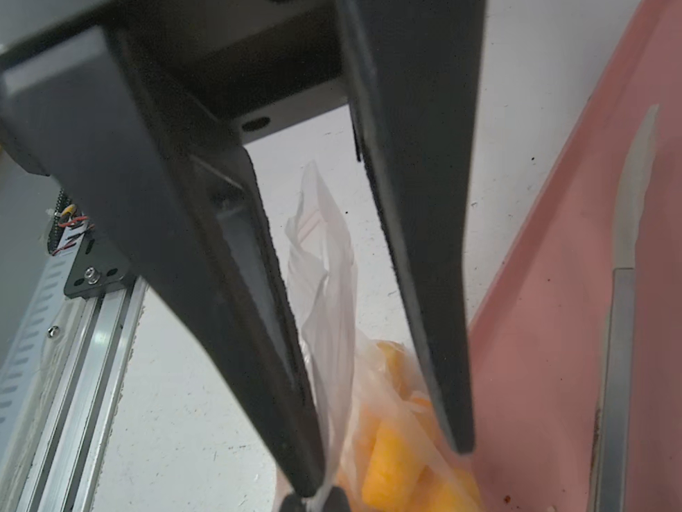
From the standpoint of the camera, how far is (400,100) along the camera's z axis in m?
0.071

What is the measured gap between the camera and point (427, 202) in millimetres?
77

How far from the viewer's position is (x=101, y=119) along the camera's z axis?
0.067 metres

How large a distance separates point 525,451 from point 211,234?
0.168 m

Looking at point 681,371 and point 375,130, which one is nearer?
point 375,130

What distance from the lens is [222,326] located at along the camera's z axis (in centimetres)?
8.0

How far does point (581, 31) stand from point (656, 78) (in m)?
0.066

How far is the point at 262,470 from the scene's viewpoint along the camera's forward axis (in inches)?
9.05

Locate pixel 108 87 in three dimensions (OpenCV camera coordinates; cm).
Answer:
(-3.5, -2.4, 6.6)

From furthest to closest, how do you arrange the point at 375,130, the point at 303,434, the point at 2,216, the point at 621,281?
the point at 2,216 > the point at 621,281 > the point at 303,434 > the point at 375,130

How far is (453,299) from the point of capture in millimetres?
86

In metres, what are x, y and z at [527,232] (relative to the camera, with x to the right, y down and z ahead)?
(0.090, -0.011, 0.244)

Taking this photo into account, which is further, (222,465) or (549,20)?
(549,20)

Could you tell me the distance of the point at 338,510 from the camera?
86 mm

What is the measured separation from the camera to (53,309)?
13.97 inches

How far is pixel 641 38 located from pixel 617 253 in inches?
5.87

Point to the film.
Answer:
[326,264]

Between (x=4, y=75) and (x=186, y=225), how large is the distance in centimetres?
3.5
